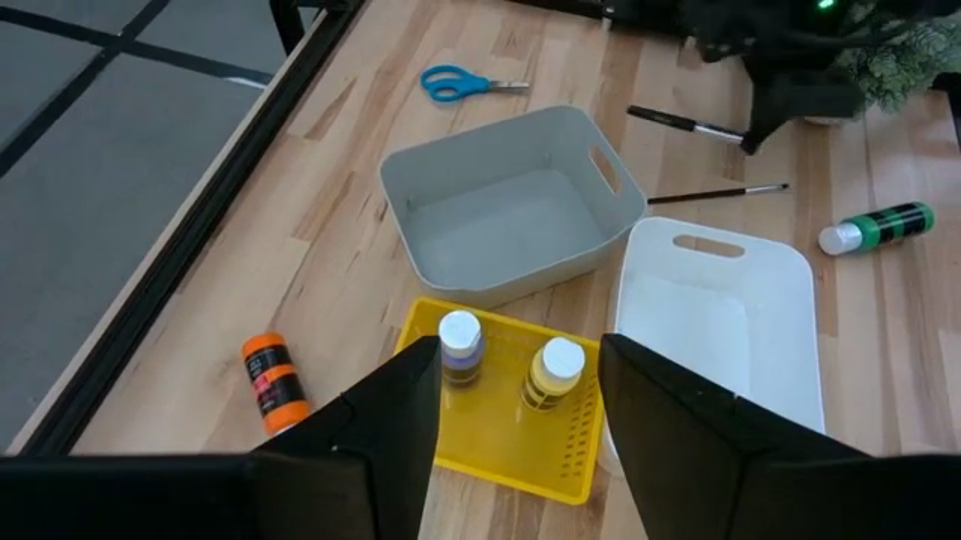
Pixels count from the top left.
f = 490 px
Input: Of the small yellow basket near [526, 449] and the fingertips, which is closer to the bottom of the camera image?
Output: The small yellow basket near [526, 449].
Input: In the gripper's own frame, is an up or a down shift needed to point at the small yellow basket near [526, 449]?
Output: Down.
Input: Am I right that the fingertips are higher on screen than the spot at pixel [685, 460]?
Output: Yes.
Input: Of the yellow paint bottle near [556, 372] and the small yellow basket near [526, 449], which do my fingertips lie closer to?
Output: The yellow paint bottle.
